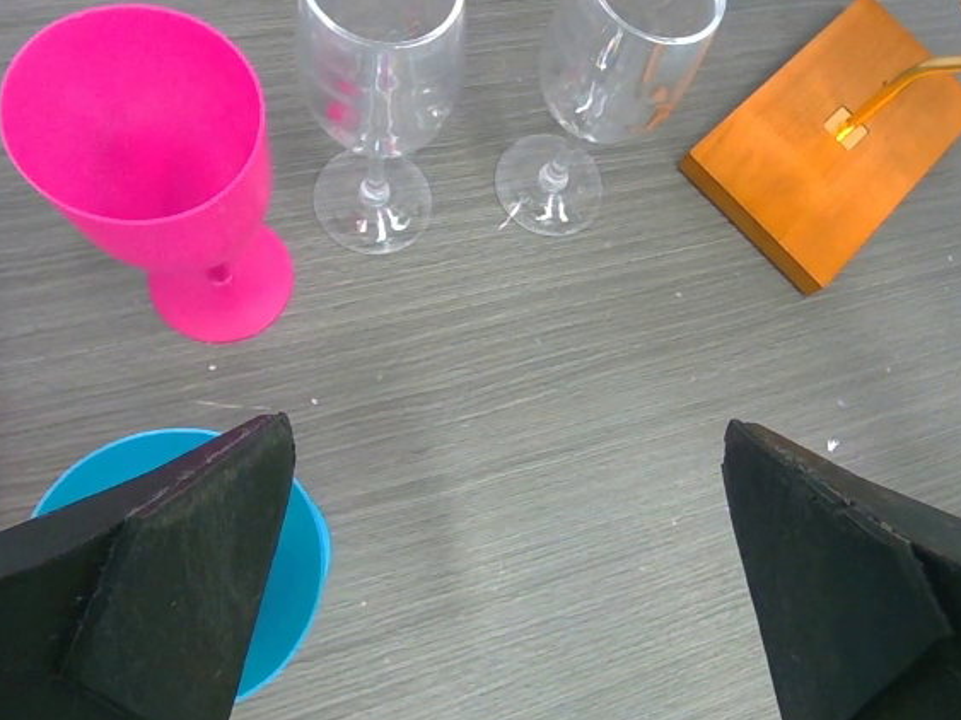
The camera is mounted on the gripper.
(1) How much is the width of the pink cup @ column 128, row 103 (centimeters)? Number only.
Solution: 8.0
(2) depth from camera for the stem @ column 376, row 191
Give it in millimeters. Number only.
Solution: 424
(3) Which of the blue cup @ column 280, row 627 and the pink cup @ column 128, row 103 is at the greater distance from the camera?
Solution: blue cup
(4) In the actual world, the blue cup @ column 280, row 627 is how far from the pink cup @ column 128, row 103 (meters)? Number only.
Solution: 0.234
